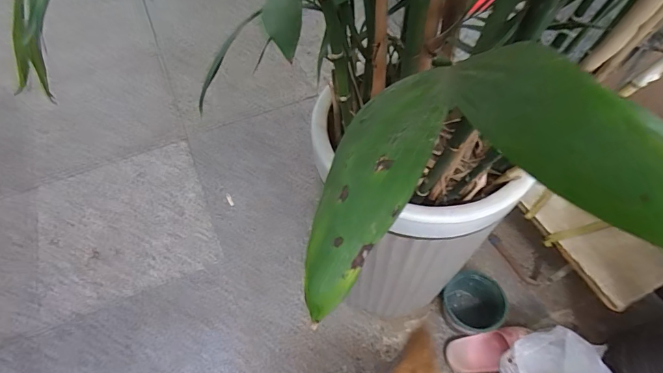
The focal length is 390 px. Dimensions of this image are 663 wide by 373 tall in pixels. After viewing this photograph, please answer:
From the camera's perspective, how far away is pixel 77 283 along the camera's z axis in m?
1.072

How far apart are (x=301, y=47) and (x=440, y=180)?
1.240 m

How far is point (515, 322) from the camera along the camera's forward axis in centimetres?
101.1

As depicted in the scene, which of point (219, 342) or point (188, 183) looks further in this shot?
point (188, 183)

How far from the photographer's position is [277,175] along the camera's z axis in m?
1.275

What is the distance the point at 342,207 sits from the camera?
0.197 m

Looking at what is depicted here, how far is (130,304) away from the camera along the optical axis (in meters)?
1.039

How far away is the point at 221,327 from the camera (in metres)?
1.003

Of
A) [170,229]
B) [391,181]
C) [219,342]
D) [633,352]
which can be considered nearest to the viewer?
[391,181]

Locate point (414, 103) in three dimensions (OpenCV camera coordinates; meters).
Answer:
(0.048, -0.048, 0.227)

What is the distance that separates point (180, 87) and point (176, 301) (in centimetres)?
87.8

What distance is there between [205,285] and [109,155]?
0.630 meters

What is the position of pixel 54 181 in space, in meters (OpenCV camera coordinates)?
(-0.913, -0.018, 1.269)

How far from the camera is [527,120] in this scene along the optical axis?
174mm

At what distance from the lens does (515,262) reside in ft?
3.641

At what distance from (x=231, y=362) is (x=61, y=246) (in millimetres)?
635

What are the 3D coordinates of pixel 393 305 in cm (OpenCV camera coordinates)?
(14.5, 28.0, 92.1)

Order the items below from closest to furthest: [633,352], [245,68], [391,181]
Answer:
[391,181] < [633,352] < [245,68]

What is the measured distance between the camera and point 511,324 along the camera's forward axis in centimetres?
101.0

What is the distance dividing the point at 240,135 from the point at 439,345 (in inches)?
35.80

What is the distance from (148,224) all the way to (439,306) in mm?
878

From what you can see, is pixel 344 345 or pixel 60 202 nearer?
pixel 344 345

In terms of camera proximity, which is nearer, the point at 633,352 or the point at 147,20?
the point at 633,352
